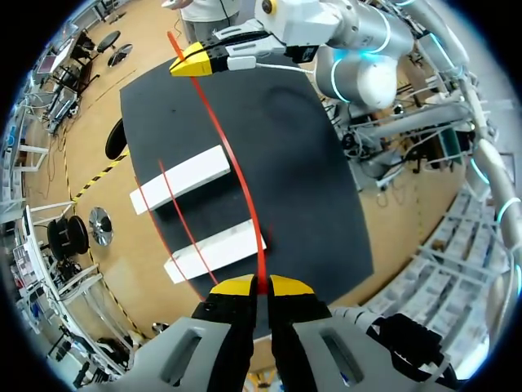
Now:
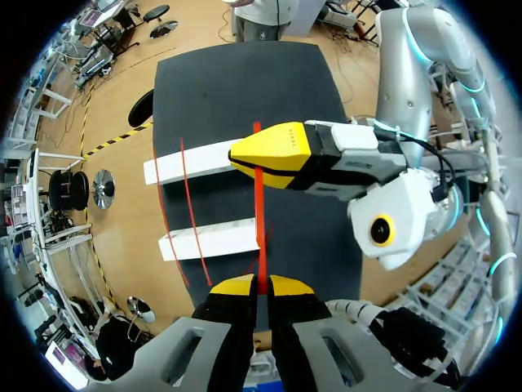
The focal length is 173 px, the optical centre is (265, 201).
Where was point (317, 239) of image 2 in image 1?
[318, 225]
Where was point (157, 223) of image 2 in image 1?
[158, 248]
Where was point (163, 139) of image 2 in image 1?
[143, 165]
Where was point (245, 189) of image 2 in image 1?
[234, 192]
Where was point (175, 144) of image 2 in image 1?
[155, 168]
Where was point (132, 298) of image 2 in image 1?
[156, 324]
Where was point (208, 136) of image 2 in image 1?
[186, 151]
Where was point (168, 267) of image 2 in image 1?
[180, 288]
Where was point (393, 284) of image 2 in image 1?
[405, 247]
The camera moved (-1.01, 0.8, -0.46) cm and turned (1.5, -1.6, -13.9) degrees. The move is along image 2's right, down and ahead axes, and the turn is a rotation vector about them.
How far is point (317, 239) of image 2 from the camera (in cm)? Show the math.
Same point in image 1: (318, 225)
Lens distortion: small
With the camera's turn undone = (318, 225) rotated by (-1.5, 1.6, 13.9) degrees = (316, 243)
Disparity in y = 243 - 239 = 4 px, too small to triangulate
Estimated depth: about 57.1 cm
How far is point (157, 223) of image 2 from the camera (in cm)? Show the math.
Same point in image 1: (158, 248)
Lens distortion: too large to triangulate
Estimated depth: about 121.4 cm
